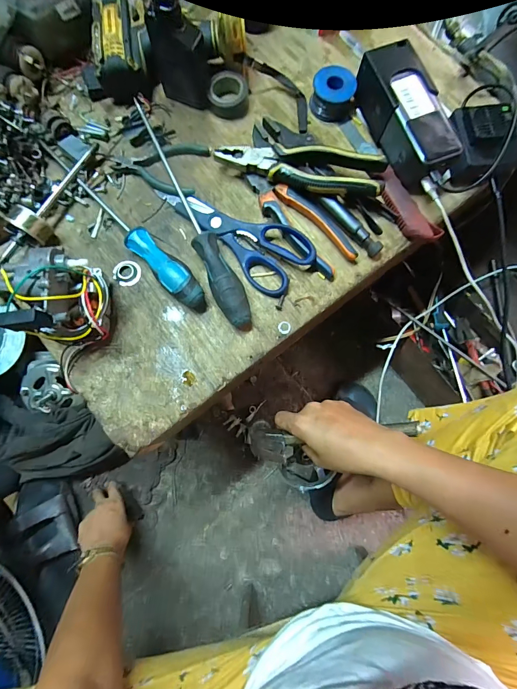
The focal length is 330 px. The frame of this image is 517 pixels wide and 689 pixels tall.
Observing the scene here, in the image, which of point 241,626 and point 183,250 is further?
point 241,626

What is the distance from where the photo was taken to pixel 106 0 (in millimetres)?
397

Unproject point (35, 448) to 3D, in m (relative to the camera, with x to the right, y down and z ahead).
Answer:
(-0.367, 0.172, 0.540)

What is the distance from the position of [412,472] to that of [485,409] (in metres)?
0.147

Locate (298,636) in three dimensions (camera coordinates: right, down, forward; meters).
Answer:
(0.042, 0.309, 0.347)

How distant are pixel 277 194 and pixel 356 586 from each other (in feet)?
1.602

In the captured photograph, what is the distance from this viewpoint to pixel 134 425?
0.353m

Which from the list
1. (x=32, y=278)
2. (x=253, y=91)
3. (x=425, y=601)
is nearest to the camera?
(x=32, y=278)

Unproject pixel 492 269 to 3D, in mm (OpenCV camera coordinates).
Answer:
(421, -135, 590)

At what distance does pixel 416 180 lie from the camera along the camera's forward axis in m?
0.387

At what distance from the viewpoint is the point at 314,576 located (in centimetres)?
61.9

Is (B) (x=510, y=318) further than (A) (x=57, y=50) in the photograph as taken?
Yes

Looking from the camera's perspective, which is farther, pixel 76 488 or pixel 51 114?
pixel 76 488

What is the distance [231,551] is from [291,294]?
1.696 ft

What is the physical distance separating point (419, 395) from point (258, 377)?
1.098ft

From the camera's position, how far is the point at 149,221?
40.1 centimetres

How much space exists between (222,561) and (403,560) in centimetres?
37.5

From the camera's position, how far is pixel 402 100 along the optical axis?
0.368 m

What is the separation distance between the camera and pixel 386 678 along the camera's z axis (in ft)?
0.849

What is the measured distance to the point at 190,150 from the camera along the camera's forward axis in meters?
0.416

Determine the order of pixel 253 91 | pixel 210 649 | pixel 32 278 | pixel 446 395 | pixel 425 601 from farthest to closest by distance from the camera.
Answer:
pixel 446 395 > pixel 253 91 > pixel 210 649 > pixel 425 601 > pixel 32 278

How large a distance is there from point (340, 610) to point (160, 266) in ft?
1.376

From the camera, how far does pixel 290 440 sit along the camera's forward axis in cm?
39.1
